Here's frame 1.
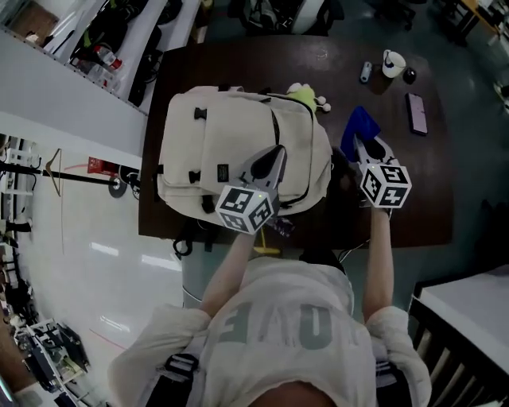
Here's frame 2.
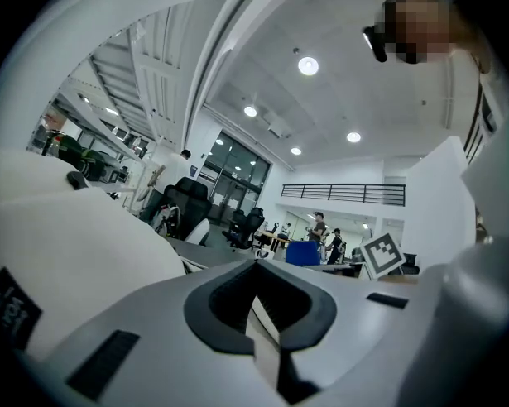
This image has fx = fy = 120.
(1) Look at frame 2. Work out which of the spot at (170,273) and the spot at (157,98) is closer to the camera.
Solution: spot at (170,273)
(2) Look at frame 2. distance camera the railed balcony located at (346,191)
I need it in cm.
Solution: 454
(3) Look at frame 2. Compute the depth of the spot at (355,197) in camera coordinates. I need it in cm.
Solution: 418
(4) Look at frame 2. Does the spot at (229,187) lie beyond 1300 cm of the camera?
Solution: No
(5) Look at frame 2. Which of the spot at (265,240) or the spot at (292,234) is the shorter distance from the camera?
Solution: spot at (265,240)
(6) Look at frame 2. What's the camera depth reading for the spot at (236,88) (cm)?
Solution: 406
